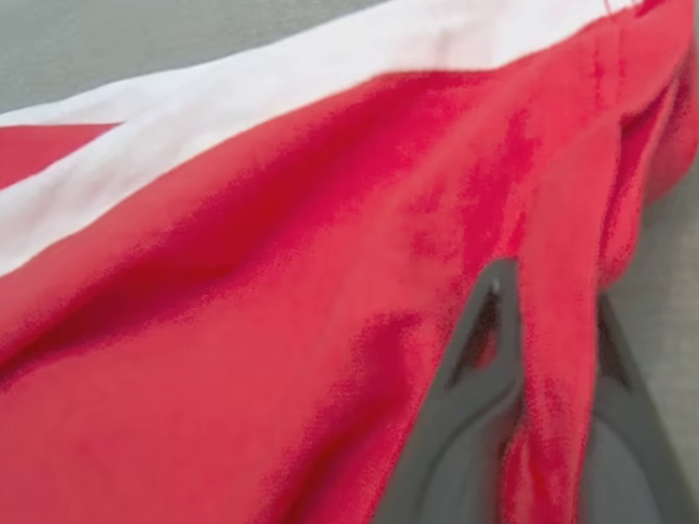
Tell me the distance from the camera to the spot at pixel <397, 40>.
15.7 cm
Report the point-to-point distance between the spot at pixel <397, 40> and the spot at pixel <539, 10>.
3.1 cm
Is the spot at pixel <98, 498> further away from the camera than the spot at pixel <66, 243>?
no
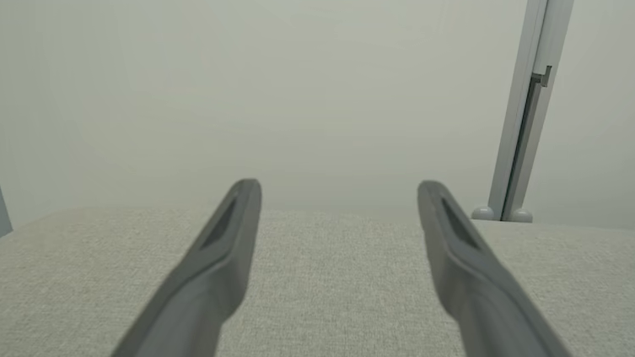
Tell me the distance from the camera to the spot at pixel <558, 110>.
67.2 cm
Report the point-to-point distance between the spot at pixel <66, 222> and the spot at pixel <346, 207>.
46.0 cm
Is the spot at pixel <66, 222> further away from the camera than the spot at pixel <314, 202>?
no
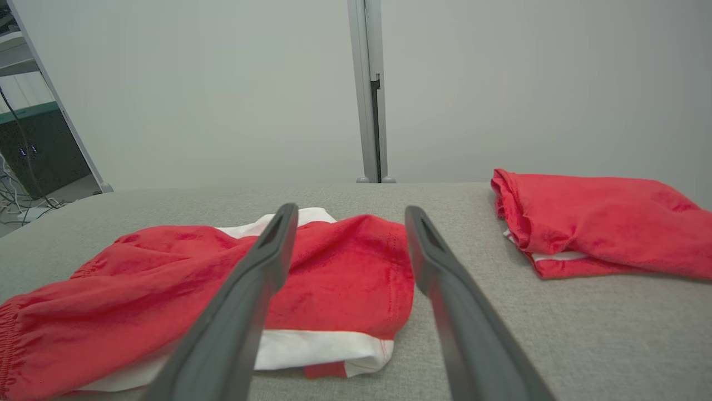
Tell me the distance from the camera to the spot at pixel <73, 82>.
79.8 cm
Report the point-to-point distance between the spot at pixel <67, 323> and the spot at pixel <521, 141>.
77.7 cm
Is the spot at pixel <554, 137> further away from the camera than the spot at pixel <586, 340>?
yes
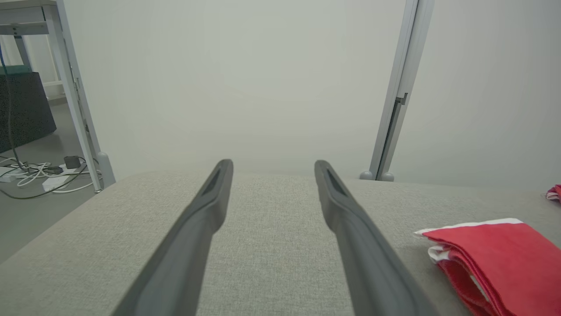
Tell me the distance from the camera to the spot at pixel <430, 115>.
64.4 cm
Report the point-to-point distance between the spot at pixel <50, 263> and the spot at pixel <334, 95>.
66.6 cm
